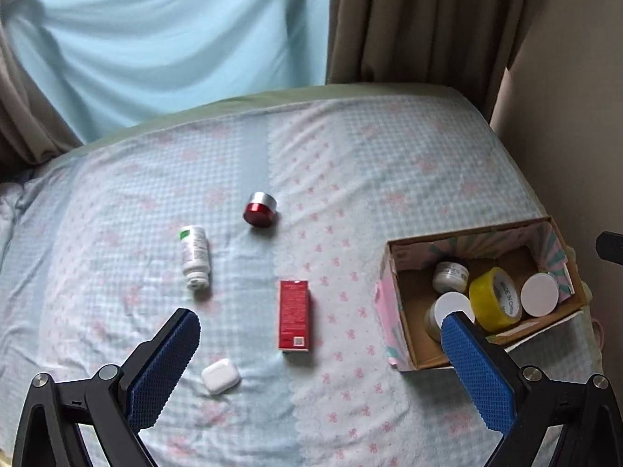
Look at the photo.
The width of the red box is 4.7 centimeters.
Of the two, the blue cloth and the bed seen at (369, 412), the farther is the blue cloth.
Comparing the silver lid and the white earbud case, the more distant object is the silver lid.
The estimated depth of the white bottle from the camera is 46.3 centimeters.
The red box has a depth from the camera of 40.6 centimeters.
